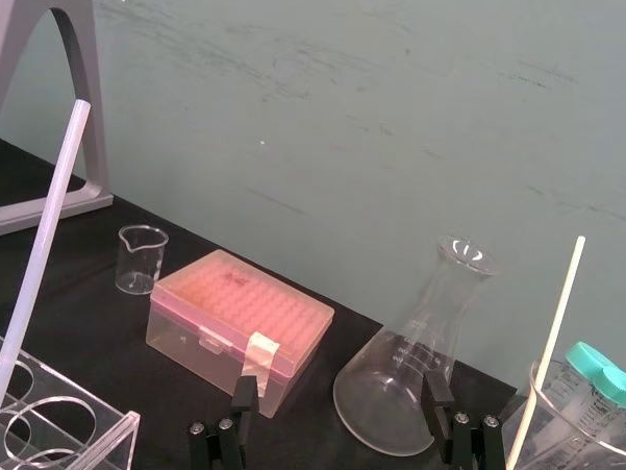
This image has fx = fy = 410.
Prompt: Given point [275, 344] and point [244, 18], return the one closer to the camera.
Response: In the depth comparison of point [275, 344] and point [244, 18], the closer one is point [275, 344].

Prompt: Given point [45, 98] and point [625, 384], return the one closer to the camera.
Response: In the depth comparison of point [45, 98] and point [625, 384], the closer one is point [625, 384].

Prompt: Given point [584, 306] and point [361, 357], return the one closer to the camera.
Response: In the depth comparison of point [584, 306] and point [361, 357], the closer one is point [361, 357].

